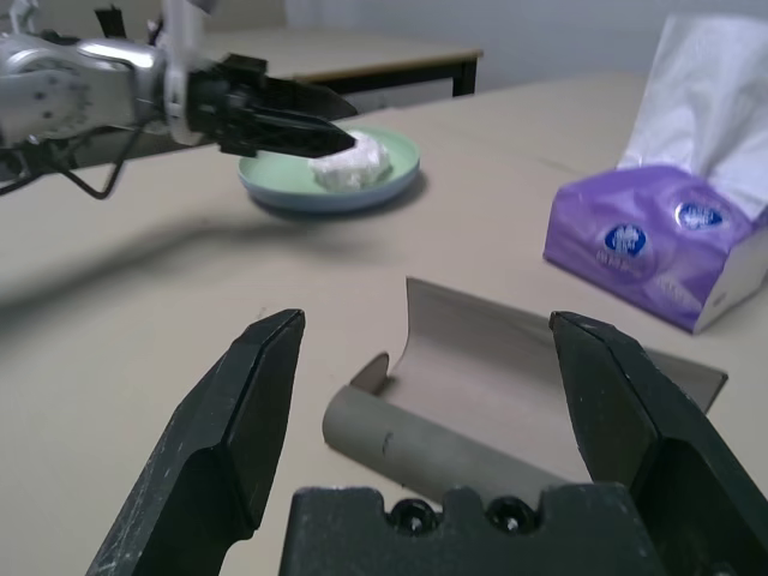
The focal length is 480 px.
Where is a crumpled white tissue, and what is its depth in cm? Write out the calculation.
Location: (351, 162)
Edge pixels: (321, 185), (382, 145)
Apparent size = sqrt((382 - 321)^2 + (185 - 145)^2) = 73 px
Real size: about 7.6 cm
Distance = focal length * real size / apparent size = 480 * 7.6 / 73 = 50.0 cm
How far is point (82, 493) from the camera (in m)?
0.207
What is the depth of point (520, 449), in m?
0.223
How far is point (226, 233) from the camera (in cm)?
42.0
